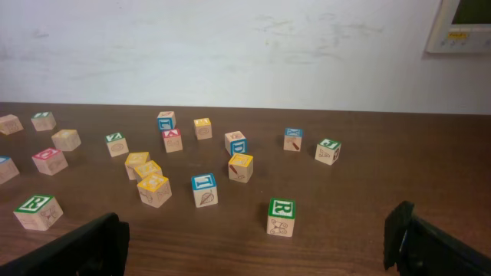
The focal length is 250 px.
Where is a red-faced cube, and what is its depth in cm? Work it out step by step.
Pixel: (50, 161)
Endpoints: (44, 150), (56, 172)
Size in the image = √((56 − 44)² + (172 − 150)²) = 25 px
Physical size ≈ 4.1 cm
Depth = focal length × physical size ÷ size in the image = 250 × 4.1 ÷ 25 = 41.0 cm
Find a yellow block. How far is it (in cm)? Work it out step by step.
Pixel: (241, 159)
Endpoints: (231, 158), (251, 161)
Size in the image = √((251 − 231)² + (161 − 158)²) = 20 px
Physical size ≈ 3.2 cm
Depth = focal length × physical size ÷ size in the image = 250 × 3.2 ÷ 20 = 40.0 cm
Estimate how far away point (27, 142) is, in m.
0.50
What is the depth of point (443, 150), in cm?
46.5
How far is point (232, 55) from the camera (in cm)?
58.4
